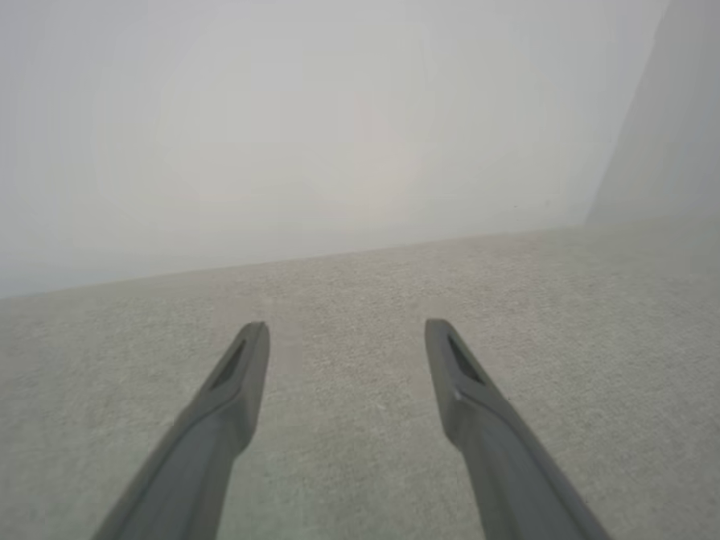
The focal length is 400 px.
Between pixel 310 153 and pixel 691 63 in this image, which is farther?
pixel 691 63

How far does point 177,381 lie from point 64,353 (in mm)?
80

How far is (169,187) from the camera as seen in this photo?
43.4 cm

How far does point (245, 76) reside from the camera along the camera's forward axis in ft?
1.32

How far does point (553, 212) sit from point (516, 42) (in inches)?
11.43

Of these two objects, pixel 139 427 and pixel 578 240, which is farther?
pixel 578 240

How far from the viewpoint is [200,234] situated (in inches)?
18.66

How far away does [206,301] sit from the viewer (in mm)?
283

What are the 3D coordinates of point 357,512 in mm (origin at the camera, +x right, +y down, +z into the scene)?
(-1, 96, 157)

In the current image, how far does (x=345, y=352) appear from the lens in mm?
235

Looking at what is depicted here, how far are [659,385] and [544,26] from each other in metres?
0.46

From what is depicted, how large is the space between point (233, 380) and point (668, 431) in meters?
0.22

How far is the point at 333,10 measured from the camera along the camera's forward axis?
395 millimetres

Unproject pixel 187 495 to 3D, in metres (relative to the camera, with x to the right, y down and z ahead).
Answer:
(-0.028, 0.036, 0.062)

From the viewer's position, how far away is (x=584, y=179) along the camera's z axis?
0.66 m

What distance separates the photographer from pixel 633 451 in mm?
187

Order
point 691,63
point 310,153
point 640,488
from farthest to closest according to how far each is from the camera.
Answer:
point 691,63, point 310,153, point 640,488

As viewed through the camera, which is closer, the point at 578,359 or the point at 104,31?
the point at 578,359

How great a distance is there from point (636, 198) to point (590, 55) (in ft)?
0.98

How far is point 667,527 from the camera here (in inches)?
6.22

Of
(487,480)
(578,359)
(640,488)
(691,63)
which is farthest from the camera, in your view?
(691,63)

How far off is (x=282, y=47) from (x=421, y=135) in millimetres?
200

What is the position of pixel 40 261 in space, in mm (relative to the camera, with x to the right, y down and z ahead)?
(-355, -9, 425)
